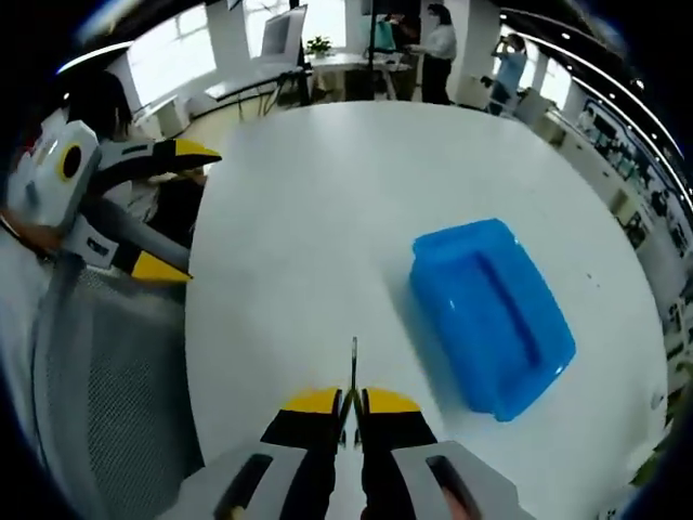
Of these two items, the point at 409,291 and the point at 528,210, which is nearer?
the point at 409,291

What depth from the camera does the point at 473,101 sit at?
244.5 cm

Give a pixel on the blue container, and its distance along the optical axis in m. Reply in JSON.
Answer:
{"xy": [493, 314], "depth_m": 0.203}

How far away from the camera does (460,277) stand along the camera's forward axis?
22.4cm

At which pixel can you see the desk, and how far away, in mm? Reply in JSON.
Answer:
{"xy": [293, 217], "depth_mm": 270}

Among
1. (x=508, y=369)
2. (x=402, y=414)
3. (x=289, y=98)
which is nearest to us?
(x=402, y=414)

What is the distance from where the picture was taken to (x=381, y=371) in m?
0.182

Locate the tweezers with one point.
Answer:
(354, 369)

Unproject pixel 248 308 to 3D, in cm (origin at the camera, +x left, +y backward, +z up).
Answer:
(10.0, -21.0, -3.1)

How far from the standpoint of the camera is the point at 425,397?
0.169m

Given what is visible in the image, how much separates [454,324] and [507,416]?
0.086m

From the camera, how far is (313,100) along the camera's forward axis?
155.7 centimetres

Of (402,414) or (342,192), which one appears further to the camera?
(342,192)

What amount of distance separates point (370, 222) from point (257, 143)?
0.325 m

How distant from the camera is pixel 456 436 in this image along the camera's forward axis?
14.8 cm

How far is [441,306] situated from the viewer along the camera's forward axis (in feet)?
0.569

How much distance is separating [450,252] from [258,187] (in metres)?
0.277

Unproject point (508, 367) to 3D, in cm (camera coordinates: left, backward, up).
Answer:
(-15.8, -17.4, -9.1)

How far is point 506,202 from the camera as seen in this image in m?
0.300

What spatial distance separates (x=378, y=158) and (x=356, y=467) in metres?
0.406
